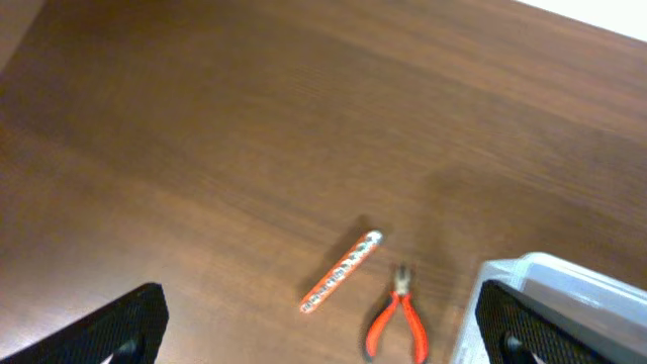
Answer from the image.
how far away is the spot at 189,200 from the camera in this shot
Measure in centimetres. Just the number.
40.5
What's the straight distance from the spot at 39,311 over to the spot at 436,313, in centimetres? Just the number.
46.2
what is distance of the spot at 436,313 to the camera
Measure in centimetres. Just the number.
37.8
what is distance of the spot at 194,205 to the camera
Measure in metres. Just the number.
0.404
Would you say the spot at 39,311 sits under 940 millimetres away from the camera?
yes
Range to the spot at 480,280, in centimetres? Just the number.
38.5
